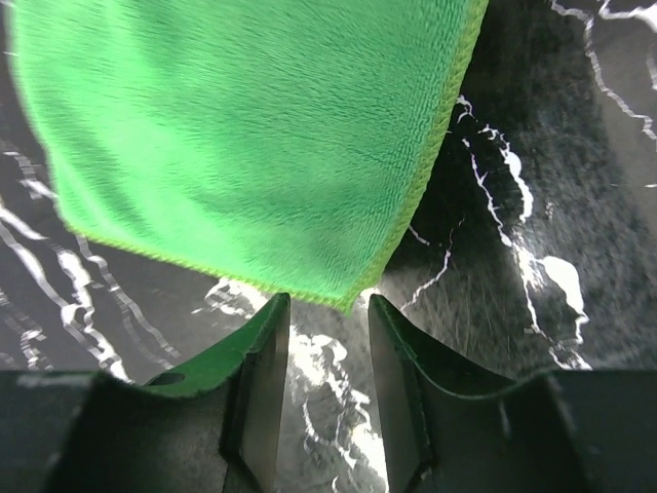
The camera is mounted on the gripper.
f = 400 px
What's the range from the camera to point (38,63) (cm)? approx. 14.3 cm
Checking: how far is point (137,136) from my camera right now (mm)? approx. 150 mm
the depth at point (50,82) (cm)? approx. 14.6 cm
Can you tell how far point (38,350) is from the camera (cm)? approx. 24.7 cm
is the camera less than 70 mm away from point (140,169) no
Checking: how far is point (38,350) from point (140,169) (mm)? approx. 169 mm
